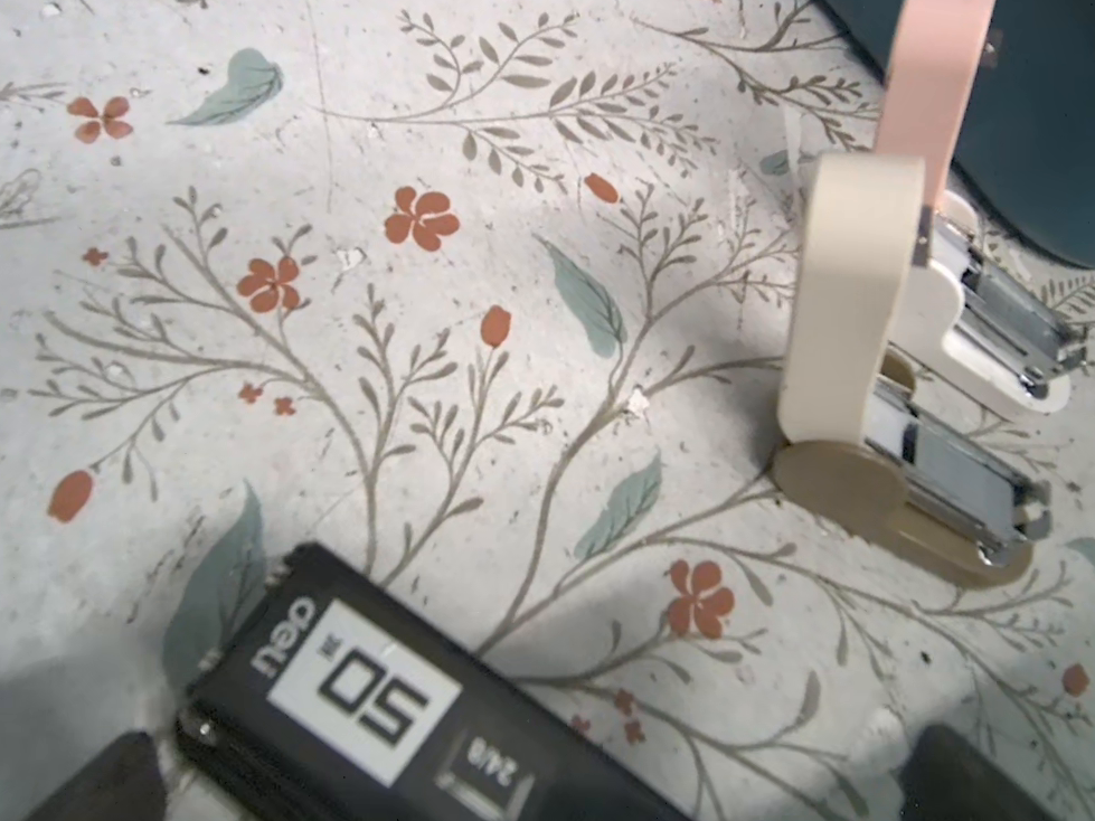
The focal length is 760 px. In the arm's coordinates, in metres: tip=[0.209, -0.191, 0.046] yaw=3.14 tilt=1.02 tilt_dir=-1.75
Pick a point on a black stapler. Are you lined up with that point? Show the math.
Black stapler: pixel (479, 814)
Going straight down, the gripper lands at: (526, 776)
Error right in the image ≈ -0.007 m
Error up in the image ≈ -0.004 m
Image right, in the arm's axes = (cos(yaw), sin(yaw)) = (cos(3.14), sin(3.14)) = (-1.000, 0.002)
Image up, in the arm's axes = (-sin(yaw), cos(yaw)) = (-0.002, -1.000)
Move = error right × image right + error up × image up = -0.007 × (-1.000, 0.002) + (-0.004) × (-0.002, -1.000) = (0.007, 0.004) m
Goal = tip + move = (0.209, -0.191) + (0.007, 0.004) = (0.216, -0.187) m
Length of the move = √(0.007² + 0.004²) = 0.008 m
Lined up (within 0.02 m)? 0.008 < 0.02, so yes
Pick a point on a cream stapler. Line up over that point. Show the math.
Cream stapler: pixel (846, 298)
Going straight down, the gripper lands at: (526, 776)
Error right in the image ≈ 0.046 m
Error up in the image ≈ 0.061 m
Image right, in the arm's axes = (cos(yaw), sin(yaw)) = (cos(3.14), sin(3.14)) = (-1.000, 0.002)
Image up, in the arm's axes = (-sin(yaw), cos(yaw)) = (-0.002, -1.000)
Move = error right × image right + error up × image up = 0.046 × (-1.000, 0.002) + 0.061 × (-0.002, -1.000) = (-0.046, -0.061) m
Goal = tip + move = (0.209, -0.191) + (-0.046, -0.061) = (0.163, -0.252) m
Length of the move = √((-0.046)² + (-0.061)²) = 0.076 m
Lined up before moving (within 0.02 m)? 0.076 ≥ 0.02, so no
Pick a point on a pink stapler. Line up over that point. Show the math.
Pink stapler: pixel (935, 65)
Going straight down, the gripper lands at: (526, 776)
Error right in the image ≈ 0.075 m
Error up in the image ≈ 0.112 m
Image right, in the arm's axes = (cos(yaw), sin(yaw)) = (cos(3.14), sin(3.14)) = (-1.000, 0.002)
Image up, in the arm's axes = (-sin(yaw), cos(yaw)) = (-0.002, -1.000)
Move = error right × image right + error up × image up = 0.075 × (-1.000, 0.002) + 0.112 × (-0.002, -1.000) = (-0.075, -0.112) m
Goal = tip + move = (0.209, -0.191) + (-0.075, -0.112) = (0.134, -0.303) m
Length of the move = √((-0.075)² + (-0.112)²) = 0.135 m
Lined up before moving (within 0.02 m)? 0.135 ≥ 0.02, so no
